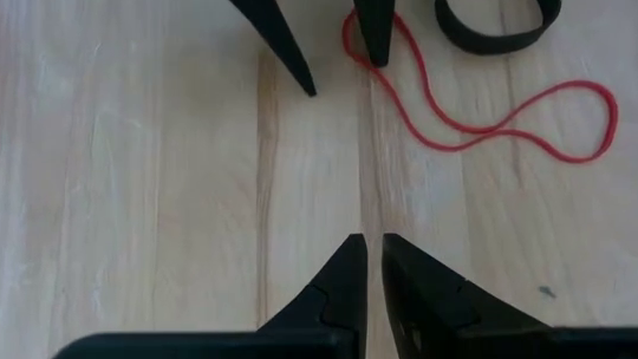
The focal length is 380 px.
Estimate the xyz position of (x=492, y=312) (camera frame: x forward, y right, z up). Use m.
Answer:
(0.061, 0.028, -0.022)

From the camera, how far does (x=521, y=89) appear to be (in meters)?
0.167

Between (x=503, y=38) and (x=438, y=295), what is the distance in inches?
5.51

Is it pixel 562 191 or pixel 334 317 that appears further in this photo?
pixel 562 191

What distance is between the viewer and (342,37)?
0.592ft

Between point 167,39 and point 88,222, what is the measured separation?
94 mm

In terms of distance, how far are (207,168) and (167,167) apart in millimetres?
19

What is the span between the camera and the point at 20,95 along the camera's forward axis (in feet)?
0.631

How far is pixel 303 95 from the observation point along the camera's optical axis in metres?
0.177

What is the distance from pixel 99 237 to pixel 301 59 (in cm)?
12.0

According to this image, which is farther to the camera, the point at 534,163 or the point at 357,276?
the point at 534,163

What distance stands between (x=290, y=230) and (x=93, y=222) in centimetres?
9.0

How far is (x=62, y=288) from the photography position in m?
0.172

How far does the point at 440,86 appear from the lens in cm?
17.1

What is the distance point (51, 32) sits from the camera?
7.77 inches

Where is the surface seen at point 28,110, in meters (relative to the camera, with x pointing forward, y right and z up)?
(0.190, -0.141, 0.034)

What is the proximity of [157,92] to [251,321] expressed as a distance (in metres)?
0.115

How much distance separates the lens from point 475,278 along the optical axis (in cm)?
15.5

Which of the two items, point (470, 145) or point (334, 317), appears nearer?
point (334, 317)

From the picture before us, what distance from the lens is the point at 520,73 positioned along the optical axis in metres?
0.169

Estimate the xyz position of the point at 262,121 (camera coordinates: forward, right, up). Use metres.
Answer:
(0.177, -0.026, 0.027)
